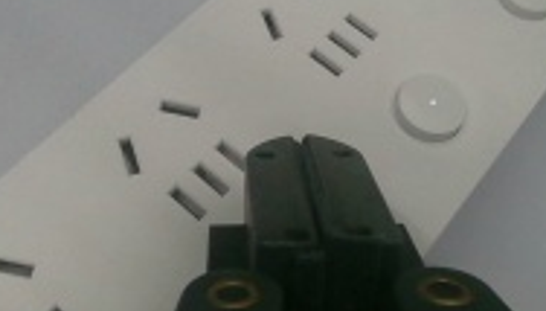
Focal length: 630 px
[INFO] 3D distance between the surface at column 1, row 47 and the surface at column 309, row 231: 11.5 centimetres
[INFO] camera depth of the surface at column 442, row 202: 12.2 centimetres
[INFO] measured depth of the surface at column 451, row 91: 13.1 centimetres
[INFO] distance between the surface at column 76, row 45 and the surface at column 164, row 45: 4.4 centimetres
